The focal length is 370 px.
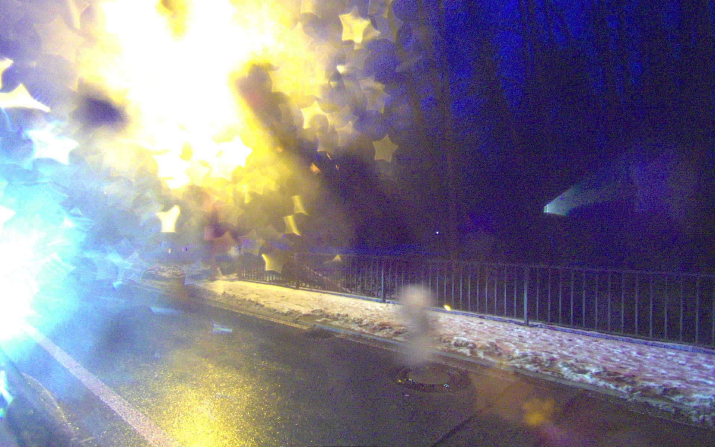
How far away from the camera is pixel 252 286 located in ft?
33.8

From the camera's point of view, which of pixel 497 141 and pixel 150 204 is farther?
pixel 150 204

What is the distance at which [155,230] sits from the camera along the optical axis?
169 ft

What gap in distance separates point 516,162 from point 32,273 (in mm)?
23900

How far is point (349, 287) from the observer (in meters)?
13.1

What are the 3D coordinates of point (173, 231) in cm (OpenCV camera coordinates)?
(-2375, 114, 4938)

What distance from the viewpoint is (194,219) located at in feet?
162

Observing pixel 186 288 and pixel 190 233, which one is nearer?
pixel 186 288

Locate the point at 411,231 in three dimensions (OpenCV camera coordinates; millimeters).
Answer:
(8261, 1293, 51436)

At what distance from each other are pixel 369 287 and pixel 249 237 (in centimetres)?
6233

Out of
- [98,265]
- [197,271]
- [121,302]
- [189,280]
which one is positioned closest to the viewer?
[121,302]

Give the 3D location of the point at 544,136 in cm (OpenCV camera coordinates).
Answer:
(1101, -474, 2126)

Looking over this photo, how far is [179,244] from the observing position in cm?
4538

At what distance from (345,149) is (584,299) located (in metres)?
14.8

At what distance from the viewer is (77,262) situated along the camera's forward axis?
19067mm

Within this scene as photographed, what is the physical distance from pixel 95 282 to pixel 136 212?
62673 mm

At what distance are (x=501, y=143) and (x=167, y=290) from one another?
69.8 feet

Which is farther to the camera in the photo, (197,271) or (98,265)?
(98,265)

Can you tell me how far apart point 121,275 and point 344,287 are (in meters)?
7.82

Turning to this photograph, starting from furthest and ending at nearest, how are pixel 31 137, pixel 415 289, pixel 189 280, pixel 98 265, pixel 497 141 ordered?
pixel 31 137, pixel 497 141, pixel 98 265, pixel 415 289, pixel 189 280

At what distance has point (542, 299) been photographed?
700 inches

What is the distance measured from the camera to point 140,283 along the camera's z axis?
431 inches

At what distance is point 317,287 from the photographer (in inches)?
505
